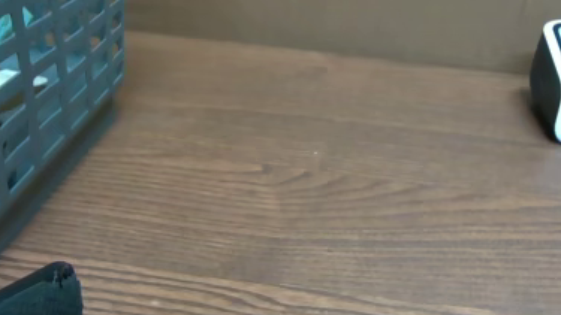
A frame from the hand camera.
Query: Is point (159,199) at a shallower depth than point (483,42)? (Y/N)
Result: Y
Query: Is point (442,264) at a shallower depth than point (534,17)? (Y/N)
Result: Y
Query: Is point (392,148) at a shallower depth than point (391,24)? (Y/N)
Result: Y
